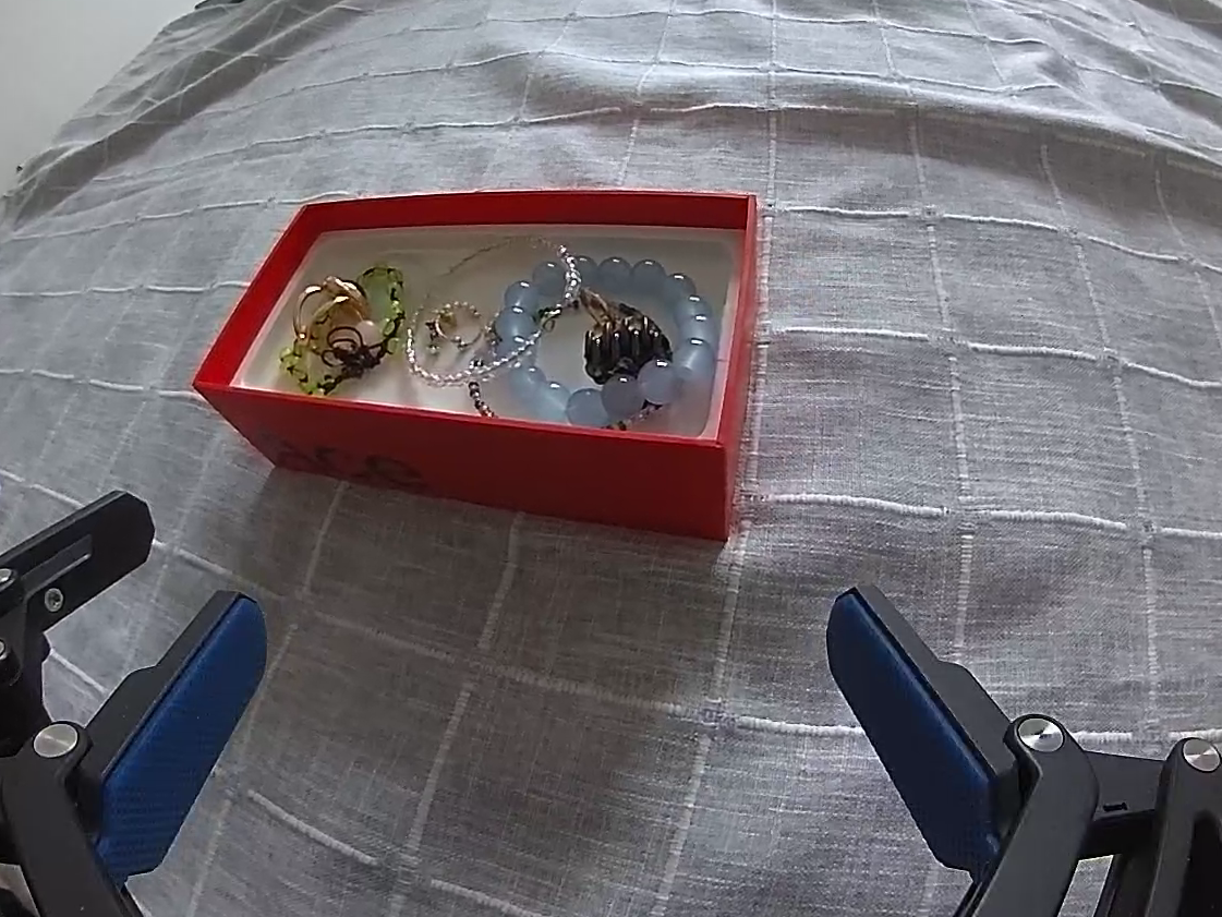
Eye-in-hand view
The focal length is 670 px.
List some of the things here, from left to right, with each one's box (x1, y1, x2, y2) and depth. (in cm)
- red box: [194, 191, 759, 540], 17.4 cm
- blue bead bracelet: [493, 256, 719, 429], 18.0 cm

